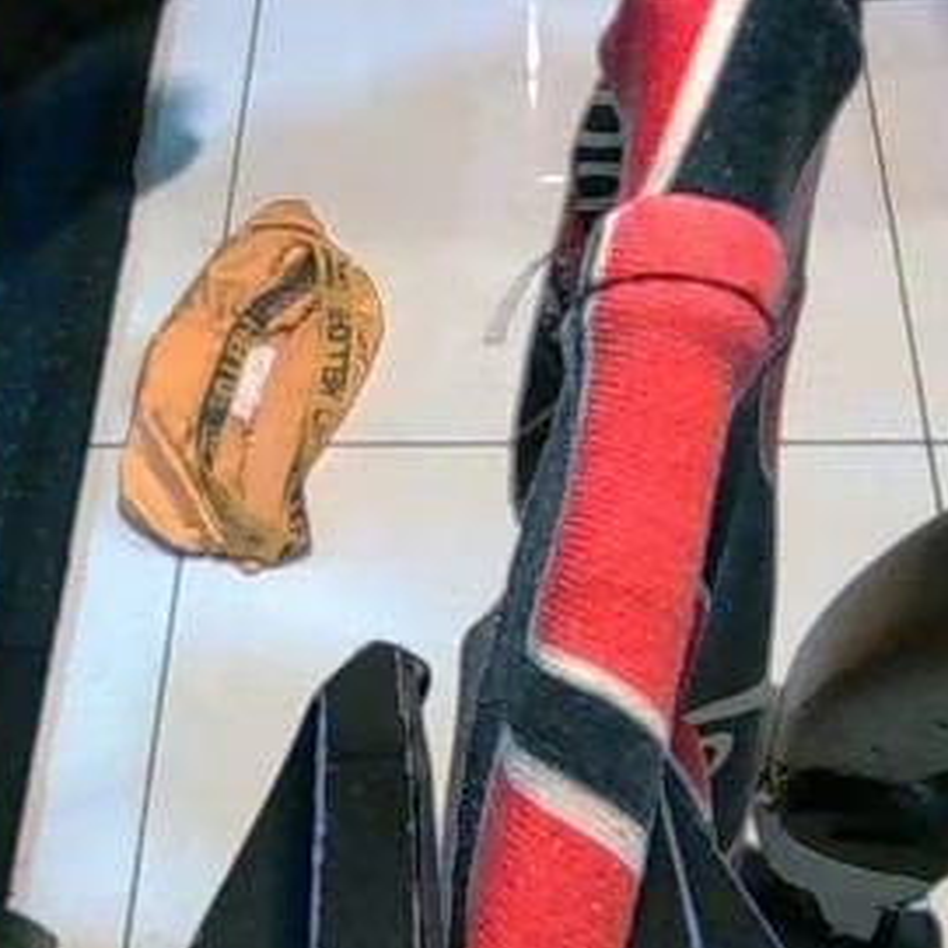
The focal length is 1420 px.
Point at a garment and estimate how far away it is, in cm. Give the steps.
Position in the image: (257, 362)
Opposite edges: (150, 345), (345, 413)
Apparent size = sqrt((345 - 150)**2 + (413 - 345)**2) = 207 px
True size ~ 16.2 cm
Distance = focal length * true size / apparent size = 1420 * 16.2 / 207 = 111.1 cm
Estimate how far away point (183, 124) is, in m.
1.250
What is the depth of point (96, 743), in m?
0.985
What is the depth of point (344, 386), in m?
1.102
